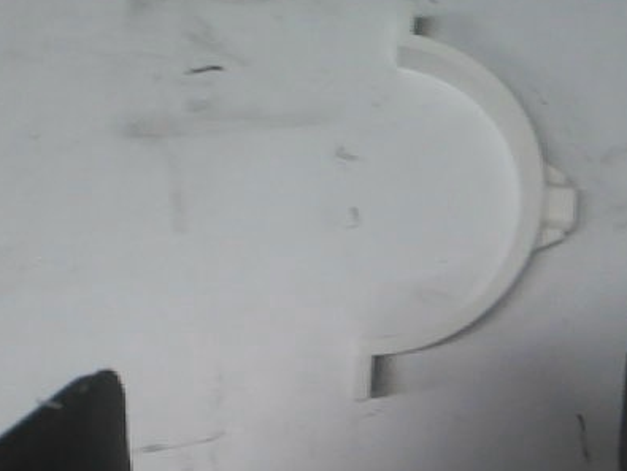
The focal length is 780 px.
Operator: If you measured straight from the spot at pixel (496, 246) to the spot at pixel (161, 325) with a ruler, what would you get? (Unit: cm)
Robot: 13.0 centimeters.
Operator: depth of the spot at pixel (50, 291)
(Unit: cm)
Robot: 30.7 centimeters.
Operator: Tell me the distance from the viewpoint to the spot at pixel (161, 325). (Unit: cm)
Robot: 30.1 centimeters.
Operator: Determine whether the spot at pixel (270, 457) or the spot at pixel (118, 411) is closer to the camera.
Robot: The spot at pixel (118, 411).
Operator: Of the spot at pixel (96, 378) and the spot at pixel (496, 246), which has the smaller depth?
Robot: The spot at pixel (96, 378).
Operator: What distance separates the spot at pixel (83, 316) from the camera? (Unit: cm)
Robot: 30.4 centimeters.
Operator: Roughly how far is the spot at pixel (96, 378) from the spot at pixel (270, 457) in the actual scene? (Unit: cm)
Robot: 18.1 centimeters.
